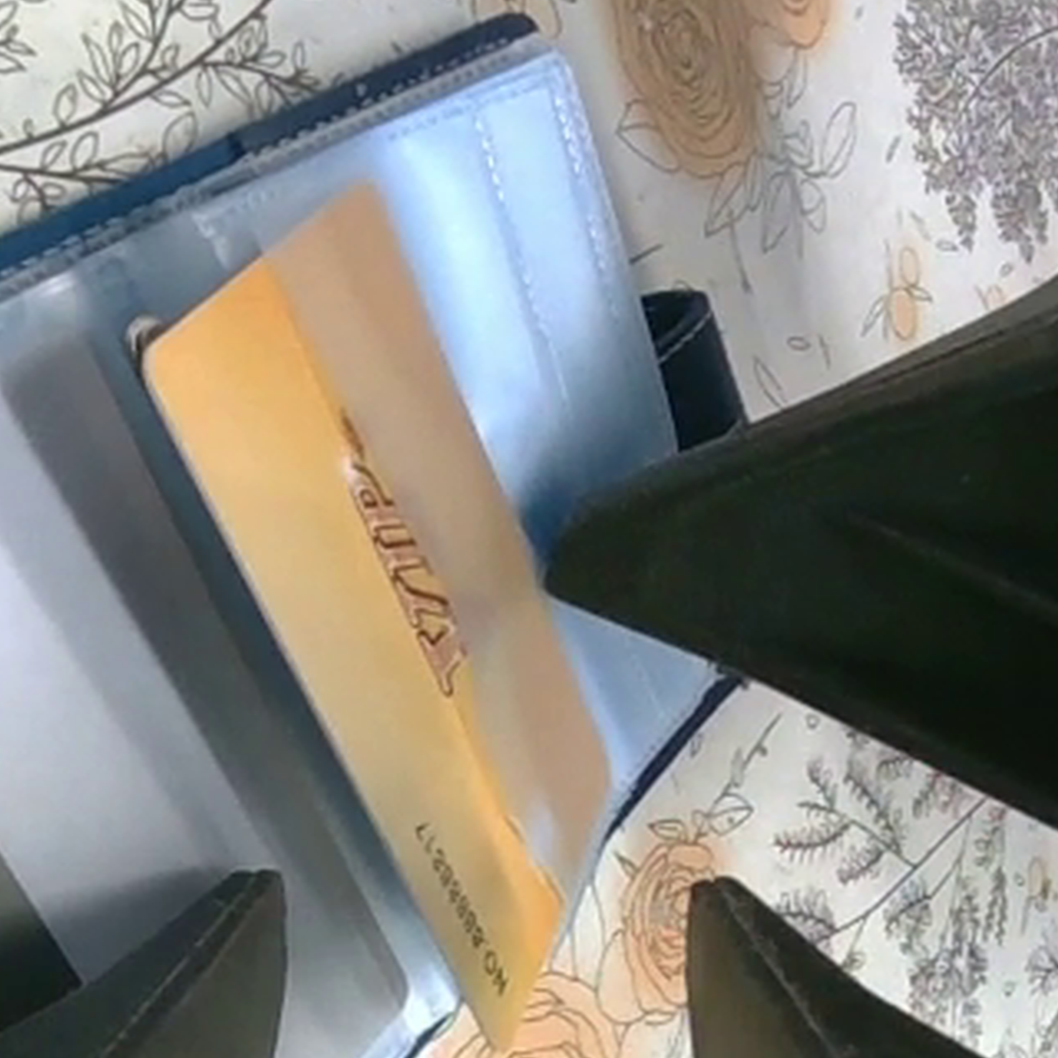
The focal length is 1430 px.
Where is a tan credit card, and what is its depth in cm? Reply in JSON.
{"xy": [299, 375], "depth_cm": 14.4}
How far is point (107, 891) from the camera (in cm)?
14.1
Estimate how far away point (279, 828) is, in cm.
15.7
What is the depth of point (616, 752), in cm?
19.8
